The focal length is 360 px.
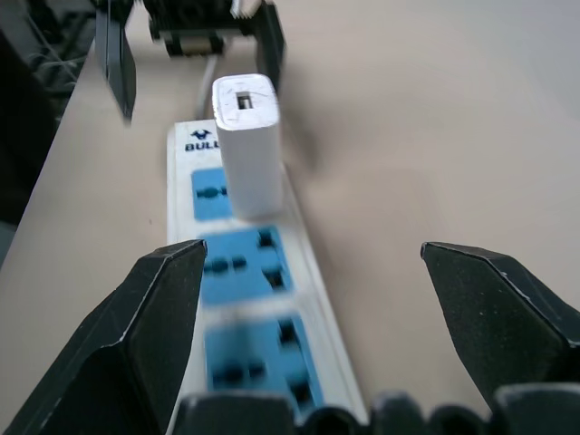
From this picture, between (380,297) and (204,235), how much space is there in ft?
0.270

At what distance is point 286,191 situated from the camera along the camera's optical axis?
0.191 m

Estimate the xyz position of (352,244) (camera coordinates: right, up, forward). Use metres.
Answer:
(0.032, -0.013, 0.169)

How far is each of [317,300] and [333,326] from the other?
13 mm

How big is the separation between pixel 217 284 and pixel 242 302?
0.53 inches

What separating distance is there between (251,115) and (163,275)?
0.295 ft

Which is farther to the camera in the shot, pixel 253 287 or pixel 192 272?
pixel 253 287

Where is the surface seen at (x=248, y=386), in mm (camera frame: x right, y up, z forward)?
(-13, -58, 121)

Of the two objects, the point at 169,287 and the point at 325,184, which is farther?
the point at 325,184

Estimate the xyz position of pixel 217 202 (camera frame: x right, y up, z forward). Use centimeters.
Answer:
(-3.4, 0.7, 17.9)

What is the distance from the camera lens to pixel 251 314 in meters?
0.139

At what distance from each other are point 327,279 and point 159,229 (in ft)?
0.278

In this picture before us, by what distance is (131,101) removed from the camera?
18.3 cm

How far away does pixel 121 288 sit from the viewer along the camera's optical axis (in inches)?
2.67

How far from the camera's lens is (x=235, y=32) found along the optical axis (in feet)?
0.707

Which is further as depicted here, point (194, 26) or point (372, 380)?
point (194, 26)

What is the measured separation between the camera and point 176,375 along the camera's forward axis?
7.6cm

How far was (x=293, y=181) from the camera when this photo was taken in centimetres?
19.8

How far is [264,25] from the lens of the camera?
0.197m

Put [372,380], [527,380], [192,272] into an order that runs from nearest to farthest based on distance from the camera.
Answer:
[527,380], [192,272], [372,380]

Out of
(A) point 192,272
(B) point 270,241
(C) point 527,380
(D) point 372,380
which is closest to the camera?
(C) point 527,380

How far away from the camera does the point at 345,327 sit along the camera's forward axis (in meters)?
0.138
